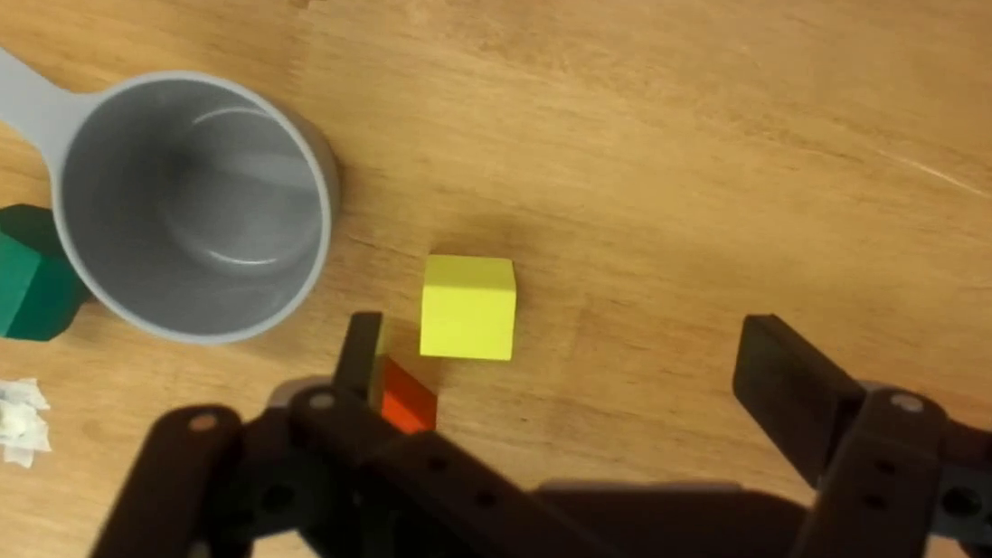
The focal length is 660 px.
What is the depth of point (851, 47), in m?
0.243
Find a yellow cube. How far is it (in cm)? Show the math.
Position in the image: (468, 307)
Endpoints: (465, 359), (471, 256)
Apparent size = √((471 - 465)² + (359 - 256)²) = 103 px
Real size ≈ 4.0 cm
Depth = focal length · real size / apparent size = 660 · 4.0 / 103 = 25.6 cm
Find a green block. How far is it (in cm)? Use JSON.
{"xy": [20, 279], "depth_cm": 23.4}
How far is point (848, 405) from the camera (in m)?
0.122
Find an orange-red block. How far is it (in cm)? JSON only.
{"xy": [409, 401], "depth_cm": 25.8}
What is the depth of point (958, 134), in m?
0.249
